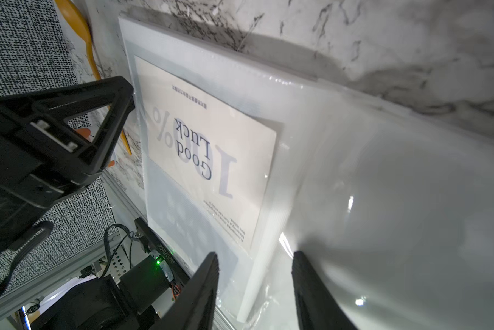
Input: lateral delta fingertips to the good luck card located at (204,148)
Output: Left by 0.036 m.
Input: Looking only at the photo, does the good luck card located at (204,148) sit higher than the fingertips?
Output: Yes.
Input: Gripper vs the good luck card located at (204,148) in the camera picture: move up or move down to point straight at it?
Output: Up.
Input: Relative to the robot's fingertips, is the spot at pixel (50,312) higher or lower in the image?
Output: Lower.
